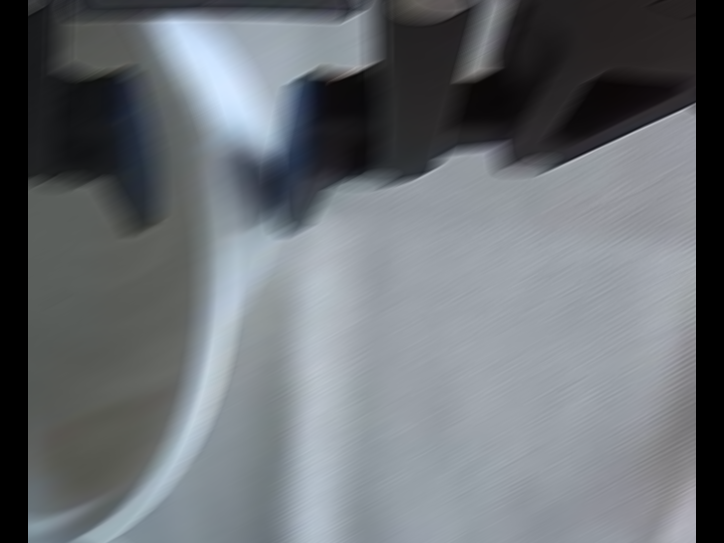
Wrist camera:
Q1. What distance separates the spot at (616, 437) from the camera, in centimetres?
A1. 17.9 centimetres.

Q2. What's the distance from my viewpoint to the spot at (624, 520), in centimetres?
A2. 18.3 centimetres.

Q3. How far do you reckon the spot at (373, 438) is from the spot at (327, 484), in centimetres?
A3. 2.1 centimetres.

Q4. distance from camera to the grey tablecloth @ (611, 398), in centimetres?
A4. 17.7 centimetres.

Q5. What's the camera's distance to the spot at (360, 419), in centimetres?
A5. 19.6 centimetres.

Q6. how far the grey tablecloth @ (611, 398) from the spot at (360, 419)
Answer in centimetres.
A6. 6.8 centimetres.

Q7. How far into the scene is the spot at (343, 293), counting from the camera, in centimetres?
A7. 18.8 centimetres.

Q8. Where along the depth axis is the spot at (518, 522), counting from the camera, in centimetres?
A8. 19.1 centimetres.

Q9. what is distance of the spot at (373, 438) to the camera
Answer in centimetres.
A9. 19.6 centimetres.

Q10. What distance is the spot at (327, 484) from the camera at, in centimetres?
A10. 20.3 centimetres.

